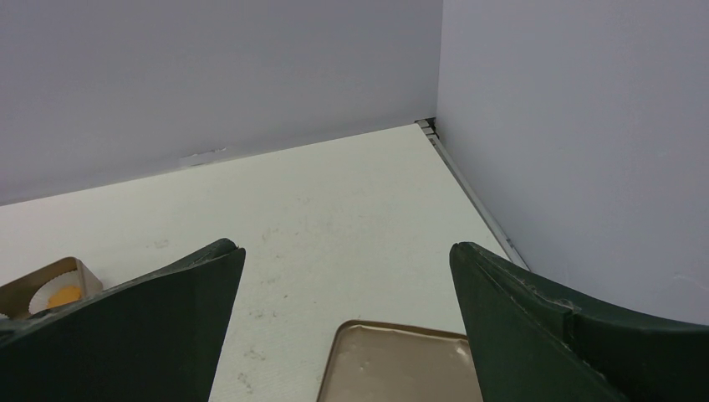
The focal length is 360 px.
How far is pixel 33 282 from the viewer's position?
0.500 m

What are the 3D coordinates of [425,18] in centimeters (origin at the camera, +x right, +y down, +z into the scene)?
(13.7, -33.8, 66.8)

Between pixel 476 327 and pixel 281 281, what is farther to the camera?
pixel 281 281

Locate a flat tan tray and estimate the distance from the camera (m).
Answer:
(401,368), 0.404 m

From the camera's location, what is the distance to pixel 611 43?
0.340 metres

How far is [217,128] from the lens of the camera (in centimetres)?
74.2

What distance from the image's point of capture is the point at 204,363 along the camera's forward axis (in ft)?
0.370

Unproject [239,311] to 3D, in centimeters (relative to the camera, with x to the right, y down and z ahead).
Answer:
(-14.9, 14.7, 48.1)

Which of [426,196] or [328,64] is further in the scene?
[328,64]

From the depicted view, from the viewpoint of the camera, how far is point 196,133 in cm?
74.0

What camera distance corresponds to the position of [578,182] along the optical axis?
41.8cm

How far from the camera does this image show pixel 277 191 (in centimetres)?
66.0

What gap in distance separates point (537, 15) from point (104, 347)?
512 mm

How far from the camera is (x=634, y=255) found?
0.363 m

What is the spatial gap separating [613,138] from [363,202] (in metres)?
0.357

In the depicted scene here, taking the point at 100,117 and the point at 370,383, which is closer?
the point at 370,383

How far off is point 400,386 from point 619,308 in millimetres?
357

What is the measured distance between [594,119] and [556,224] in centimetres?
15.1
